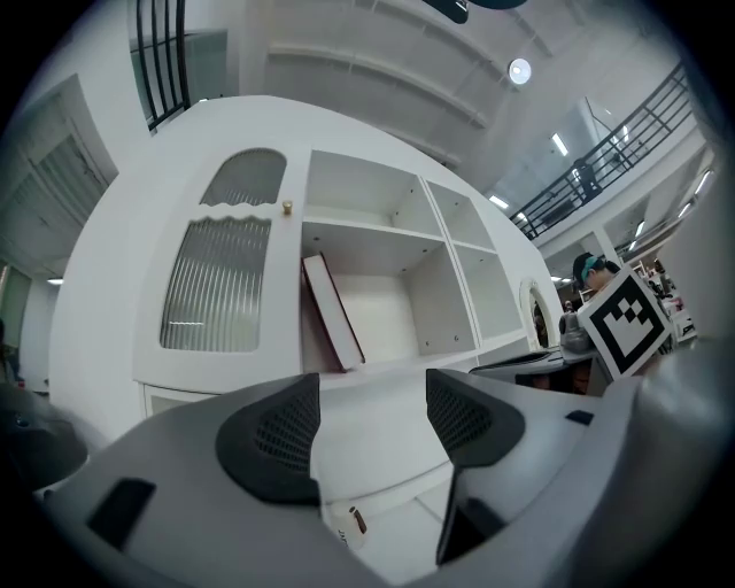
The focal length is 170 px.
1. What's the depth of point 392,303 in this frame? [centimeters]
Approx. 61.4 centimeters.
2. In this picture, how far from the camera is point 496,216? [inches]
Approx. 54.9 inches.
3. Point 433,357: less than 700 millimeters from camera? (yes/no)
Yes.
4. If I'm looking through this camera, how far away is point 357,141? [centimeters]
Approx. 101.7 centimeters.
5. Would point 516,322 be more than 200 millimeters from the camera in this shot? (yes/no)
Yes.
